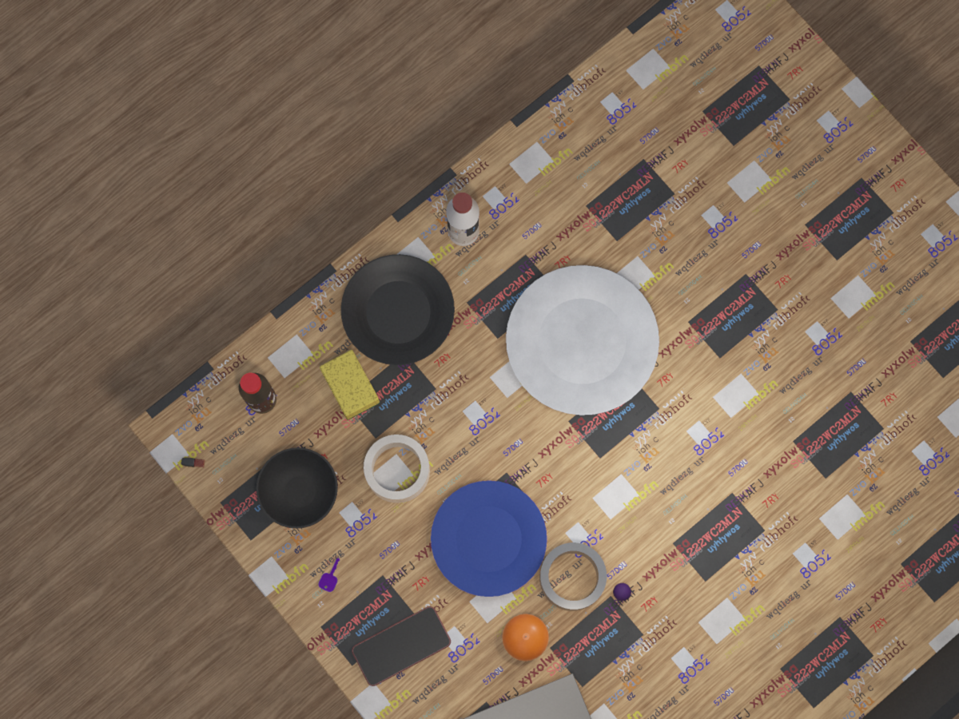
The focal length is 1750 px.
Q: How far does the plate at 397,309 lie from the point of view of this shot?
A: 2.78 metres.
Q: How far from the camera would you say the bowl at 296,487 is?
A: 2.73 metres.
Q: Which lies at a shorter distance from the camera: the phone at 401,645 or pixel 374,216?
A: The phone at 401,645.
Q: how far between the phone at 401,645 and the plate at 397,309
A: 0.53 metres.
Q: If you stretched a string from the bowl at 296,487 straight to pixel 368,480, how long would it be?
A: 0.12 metres.
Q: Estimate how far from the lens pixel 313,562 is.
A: 2.71 metres.
